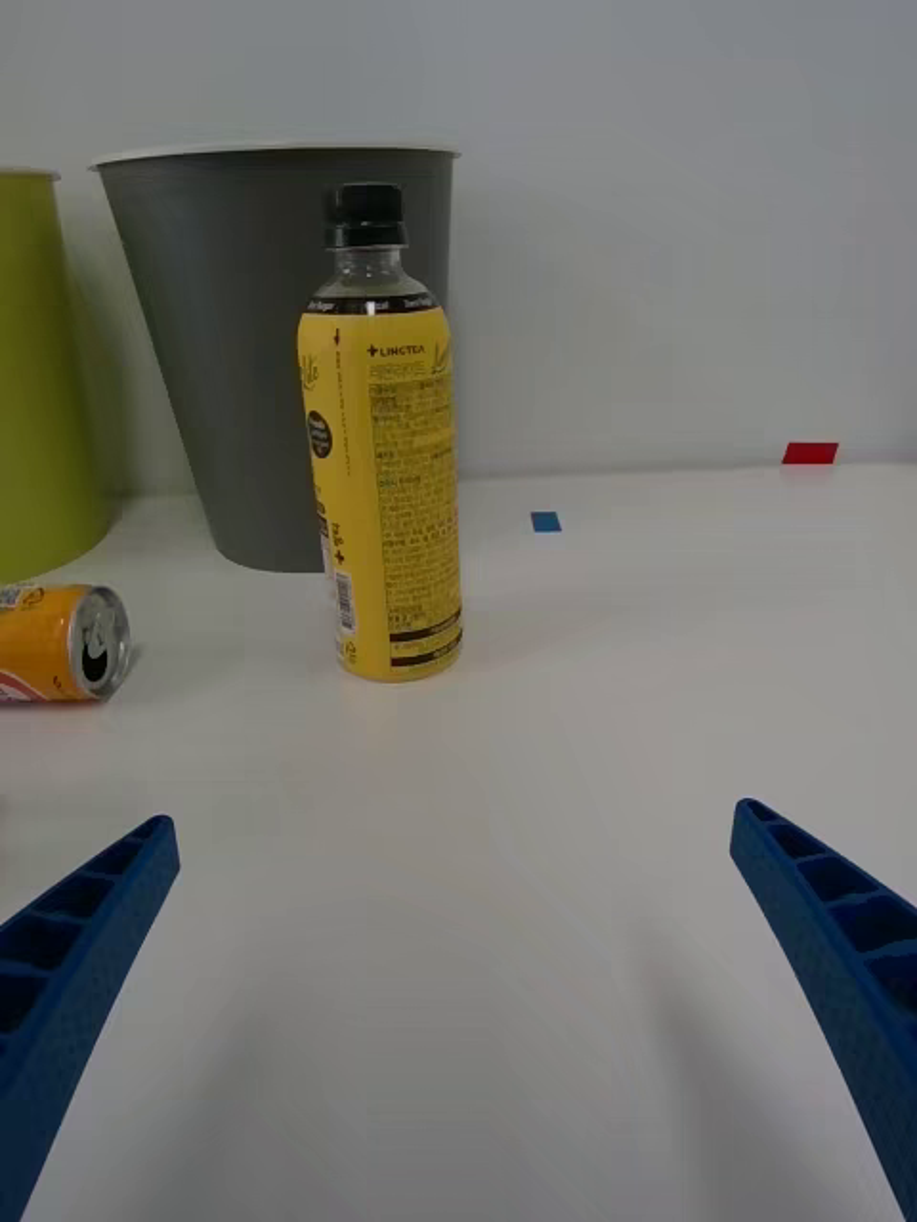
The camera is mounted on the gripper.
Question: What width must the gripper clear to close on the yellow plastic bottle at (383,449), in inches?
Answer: around 2.3in

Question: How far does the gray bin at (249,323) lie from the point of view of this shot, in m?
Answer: around 0.388m

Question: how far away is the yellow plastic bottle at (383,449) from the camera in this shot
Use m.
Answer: around 0.301m

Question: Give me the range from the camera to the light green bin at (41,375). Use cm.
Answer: around 45.4cm

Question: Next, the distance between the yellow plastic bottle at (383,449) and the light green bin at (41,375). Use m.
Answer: around 0.283m

